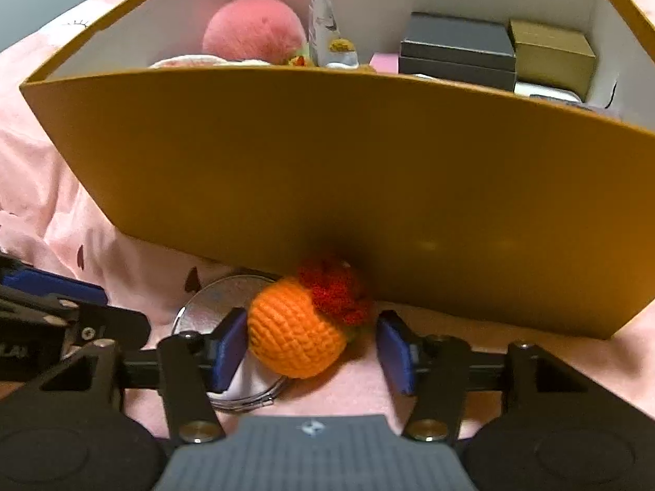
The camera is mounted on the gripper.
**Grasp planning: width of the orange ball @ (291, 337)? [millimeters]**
Best guess: 37 millimeters.

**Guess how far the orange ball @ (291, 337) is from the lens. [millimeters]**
Estimated at 129 millimeters.

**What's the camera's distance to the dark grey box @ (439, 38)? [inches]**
About 8.4 inches.

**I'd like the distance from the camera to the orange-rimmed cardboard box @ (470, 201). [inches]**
Its depth is about 4.3 inches.

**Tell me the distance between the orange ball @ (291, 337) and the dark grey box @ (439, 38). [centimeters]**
Roughly 19.6 centimeters in a straight line.

